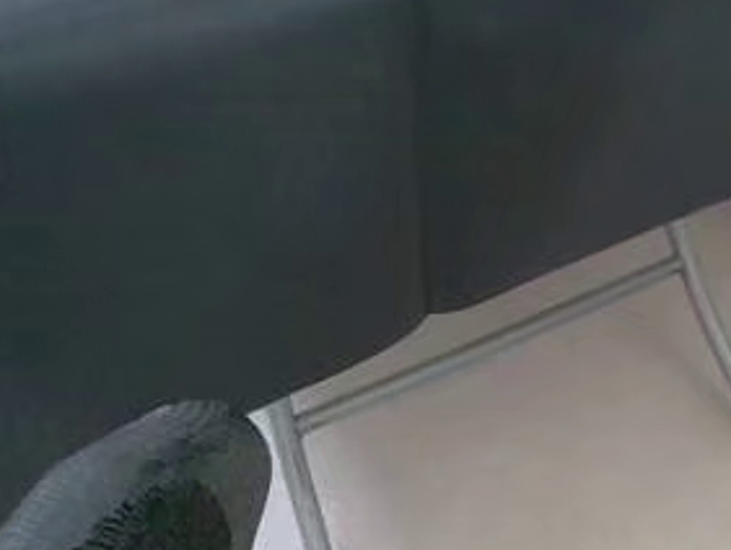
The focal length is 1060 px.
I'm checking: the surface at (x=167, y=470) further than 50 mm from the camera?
Yes.

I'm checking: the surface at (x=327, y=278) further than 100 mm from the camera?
Yes.

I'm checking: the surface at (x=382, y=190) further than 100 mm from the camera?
Yes.

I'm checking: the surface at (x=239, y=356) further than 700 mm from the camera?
No.

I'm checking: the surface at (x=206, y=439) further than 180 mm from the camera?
No.

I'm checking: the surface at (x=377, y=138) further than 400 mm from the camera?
No.

